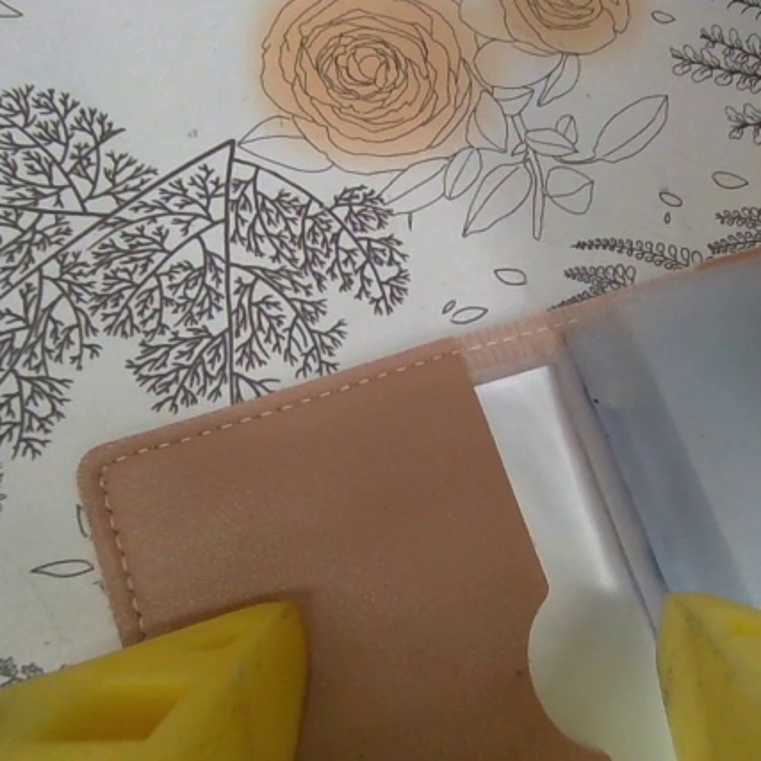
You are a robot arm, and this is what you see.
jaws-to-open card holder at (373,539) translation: left 1.6 cm, then up 0.5 cm, then forward 1.4 cm
